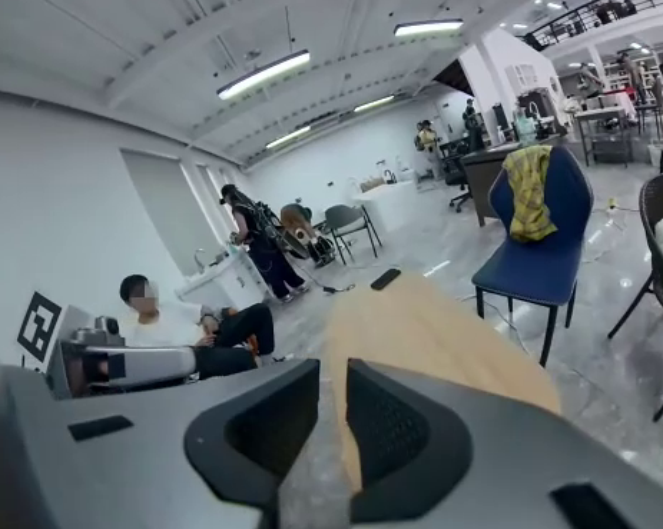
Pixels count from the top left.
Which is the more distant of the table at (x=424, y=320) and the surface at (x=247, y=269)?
the surface at (x=247, y=269)
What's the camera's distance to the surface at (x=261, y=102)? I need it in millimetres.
2816 millimetres
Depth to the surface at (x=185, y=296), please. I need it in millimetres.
1697 millimetres
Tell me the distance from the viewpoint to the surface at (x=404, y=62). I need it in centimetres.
310.6 centimetres
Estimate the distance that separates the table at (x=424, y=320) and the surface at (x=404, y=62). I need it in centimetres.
495.1 centimetres
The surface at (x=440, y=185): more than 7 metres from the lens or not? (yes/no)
no
